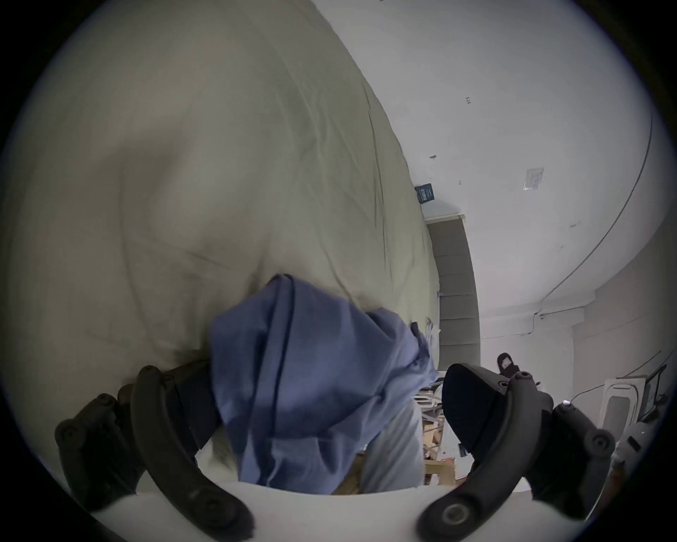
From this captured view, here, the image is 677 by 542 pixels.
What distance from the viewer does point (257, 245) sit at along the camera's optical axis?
0.11m

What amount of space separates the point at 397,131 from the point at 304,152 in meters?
1.07

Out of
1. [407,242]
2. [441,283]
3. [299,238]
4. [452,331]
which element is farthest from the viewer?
[441,283]

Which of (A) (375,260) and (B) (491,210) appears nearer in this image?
(A) (375,260)

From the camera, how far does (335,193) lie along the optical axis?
198 millimetres

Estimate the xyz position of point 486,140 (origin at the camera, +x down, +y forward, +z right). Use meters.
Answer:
(-0.778, 0.801, 0.878)

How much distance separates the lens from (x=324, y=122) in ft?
0.64

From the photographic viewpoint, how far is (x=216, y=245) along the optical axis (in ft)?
0.28

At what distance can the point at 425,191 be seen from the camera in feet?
4.25

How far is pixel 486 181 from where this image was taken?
42.25 inches

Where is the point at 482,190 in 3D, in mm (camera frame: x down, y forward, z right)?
(-605, 1157, 1063)

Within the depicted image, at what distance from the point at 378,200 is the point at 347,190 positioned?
0.409ft

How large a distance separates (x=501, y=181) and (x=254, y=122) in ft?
5.35

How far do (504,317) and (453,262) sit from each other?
1.82 metres

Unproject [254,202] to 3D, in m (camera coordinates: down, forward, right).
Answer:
(-0.042, 0.109, -0.051)

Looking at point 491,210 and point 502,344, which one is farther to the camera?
point 502,344

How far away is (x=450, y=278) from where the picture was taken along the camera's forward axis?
123.3 centimetres

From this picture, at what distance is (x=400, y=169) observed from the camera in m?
0.68

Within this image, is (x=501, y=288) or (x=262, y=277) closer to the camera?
(x=262, y=277)

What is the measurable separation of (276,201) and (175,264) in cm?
7.8

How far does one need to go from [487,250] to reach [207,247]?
2.46 meters

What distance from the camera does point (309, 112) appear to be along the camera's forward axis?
16.9 cm

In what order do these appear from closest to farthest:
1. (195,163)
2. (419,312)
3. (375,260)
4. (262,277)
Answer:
(195,163), (262,277), (375,260), (419,312)
